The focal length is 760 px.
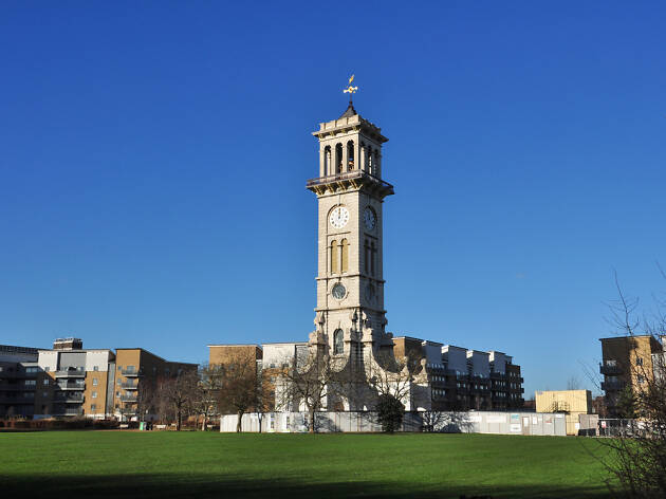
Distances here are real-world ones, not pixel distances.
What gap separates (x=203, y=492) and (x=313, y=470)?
8706 mm

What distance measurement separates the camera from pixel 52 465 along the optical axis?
3400 cm

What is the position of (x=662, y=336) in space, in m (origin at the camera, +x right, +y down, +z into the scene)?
(7.30, 1.93, 16.80)

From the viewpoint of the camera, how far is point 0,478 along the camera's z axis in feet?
92.4

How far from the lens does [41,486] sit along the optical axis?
83.7ft

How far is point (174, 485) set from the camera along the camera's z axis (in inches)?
1016

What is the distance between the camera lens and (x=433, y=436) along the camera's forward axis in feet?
240

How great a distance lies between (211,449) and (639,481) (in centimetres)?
3548

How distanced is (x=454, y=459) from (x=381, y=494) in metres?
16.7

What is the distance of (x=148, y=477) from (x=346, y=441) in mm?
32767

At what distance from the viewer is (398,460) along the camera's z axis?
126 ft

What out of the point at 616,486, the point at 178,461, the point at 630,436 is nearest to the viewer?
the point at 630,436

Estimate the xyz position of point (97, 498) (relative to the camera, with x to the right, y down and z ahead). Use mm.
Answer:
(-7031, 7442, 22656)

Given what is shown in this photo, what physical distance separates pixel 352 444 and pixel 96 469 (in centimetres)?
2563

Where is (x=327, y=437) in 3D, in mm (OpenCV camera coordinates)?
(-540, 17437, 70438)

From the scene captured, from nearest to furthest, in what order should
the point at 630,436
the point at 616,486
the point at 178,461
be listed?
the point at 630,436 < the point at 616,486 < the point at 178,461

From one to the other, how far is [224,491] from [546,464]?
1823 centimetres

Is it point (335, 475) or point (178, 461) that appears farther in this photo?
point (178, 461)

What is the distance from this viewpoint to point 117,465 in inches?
1345

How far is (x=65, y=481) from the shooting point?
2709 centimetres

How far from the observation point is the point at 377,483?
88.6 ft

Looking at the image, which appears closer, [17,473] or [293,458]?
[17,473]

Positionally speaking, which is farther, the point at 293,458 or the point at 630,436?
the point at 293,458
